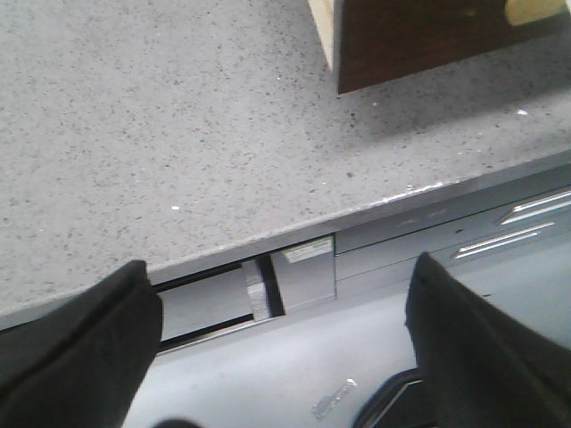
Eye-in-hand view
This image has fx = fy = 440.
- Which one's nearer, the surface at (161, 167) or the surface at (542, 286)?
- the surface at (161, 167)
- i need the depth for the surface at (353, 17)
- 0.130 meters
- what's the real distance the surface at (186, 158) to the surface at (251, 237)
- 0.071 meters
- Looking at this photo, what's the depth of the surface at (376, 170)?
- 0.273 meters
